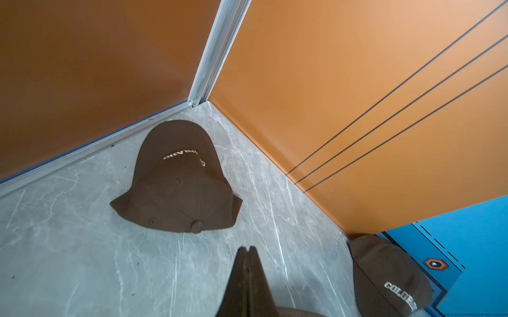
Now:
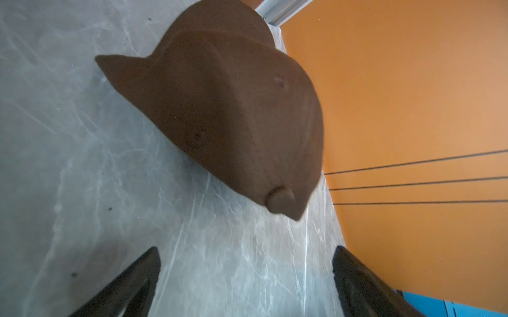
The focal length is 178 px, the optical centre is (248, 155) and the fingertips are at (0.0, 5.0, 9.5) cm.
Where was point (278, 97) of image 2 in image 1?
[179, 189]
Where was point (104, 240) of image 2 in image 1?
[140, 277]
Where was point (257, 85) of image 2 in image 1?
[166, 191]
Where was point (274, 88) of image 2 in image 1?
[175, 186]
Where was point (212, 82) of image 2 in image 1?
[149, 199]
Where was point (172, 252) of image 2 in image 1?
[174, 272]
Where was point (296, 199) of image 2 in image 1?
[202, 223]
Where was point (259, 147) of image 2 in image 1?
[174, 213]
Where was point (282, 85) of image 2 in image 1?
[179, 182]
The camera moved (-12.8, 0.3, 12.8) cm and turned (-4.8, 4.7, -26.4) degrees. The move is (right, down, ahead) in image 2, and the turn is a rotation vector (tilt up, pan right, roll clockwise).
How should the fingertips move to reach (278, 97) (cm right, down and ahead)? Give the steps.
Same point in image 1: (179, 189)
Lens distortion: small
Corrected for the turn = (179, 189) rotated by (4.8, -4.7, 26.4) degrees = (158, 137)
Shift in x = 158 - 278 = -120 px
Pixels from centre = 158 - 248 = -90 px
Depth = (focal length × move right - pixels from centre × move ahead) / shift = (178 × (-12.8) - (-90) × 12.8) / (-120) = (-2278.4 - (-1152)) / (-120) = -1126.4 / (-120) = 9.4 cm
Right of the camera ≈ 1.6 cm
Down from the camera ≈ -2.9 cm
Offset = (right, down, depth) - fingertips = (1.6, -2.9, 9.4) - (0.0, 5.0, 9.5) = (1.6, -7.9, -0.1) cm
If I closed now, would that point be between the fingertips? no
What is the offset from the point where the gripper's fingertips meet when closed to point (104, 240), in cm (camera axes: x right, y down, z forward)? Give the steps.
Same point in image 1: (140, 277)
Lens distortion: small, but non-square pixels can throw off triangulation
Depth by eye ≈ 10.4 cm
Right of the camera ≈ -8.4 cm
Down from the camera ≈ 4.7 cm
Offset = (right, down, depth) - fingertips = (-8.4, 4.7, 10.4) - (0.0, 5.0, 9.5) = (-8.4, -0.3, 0.9) cm
If I closed now, would that point be between the fingertips? no
